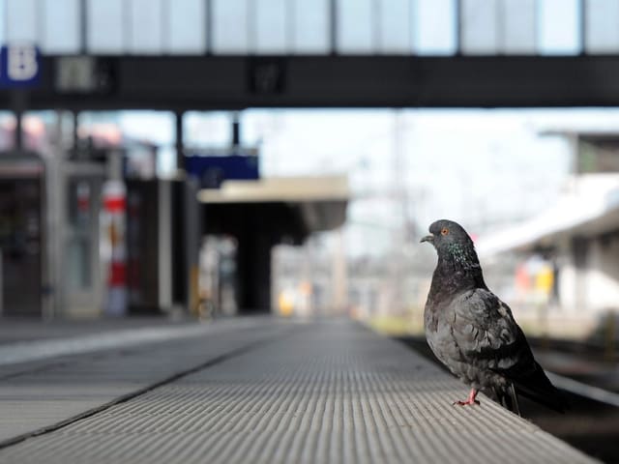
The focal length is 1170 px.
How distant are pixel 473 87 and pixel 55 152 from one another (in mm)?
10834

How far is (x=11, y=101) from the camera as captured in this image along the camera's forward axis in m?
25.8

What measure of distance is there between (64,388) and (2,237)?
2439cm

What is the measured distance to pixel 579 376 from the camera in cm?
1916

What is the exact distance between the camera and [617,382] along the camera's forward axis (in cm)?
1778

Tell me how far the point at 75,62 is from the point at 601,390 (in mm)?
13871

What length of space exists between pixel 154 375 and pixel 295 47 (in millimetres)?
17492

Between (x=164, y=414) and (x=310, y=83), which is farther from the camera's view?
(x=310, y=83)

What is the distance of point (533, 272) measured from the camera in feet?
247

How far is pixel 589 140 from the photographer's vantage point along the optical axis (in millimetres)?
64750

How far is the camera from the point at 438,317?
5.24 metres

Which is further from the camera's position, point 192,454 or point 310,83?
point 310,83

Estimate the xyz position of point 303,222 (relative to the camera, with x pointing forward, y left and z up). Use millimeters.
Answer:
(59125, 317, 463)

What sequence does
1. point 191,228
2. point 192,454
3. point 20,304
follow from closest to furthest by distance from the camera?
point 192,454 < point 20,304 < point 191,228

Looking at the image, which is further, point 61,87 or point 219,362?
point 61,87

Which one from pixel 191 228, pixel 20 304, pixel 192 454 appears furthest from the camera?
pixel 191 228

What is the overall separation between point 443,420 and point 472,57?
19.5 m

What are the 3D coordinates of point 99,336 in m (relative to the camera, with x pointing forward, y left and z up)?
(16.84, 3.02, -1.51)

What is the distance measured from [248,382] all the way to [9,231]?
23971mm

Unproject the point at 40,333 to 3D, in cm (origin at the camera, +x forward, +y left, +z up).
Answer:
(1780, 409, -155)

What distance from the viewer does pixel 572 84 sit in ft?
77.2

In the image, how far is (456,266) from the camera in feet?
17.3

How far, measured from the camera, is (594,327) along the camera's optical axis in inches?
1288
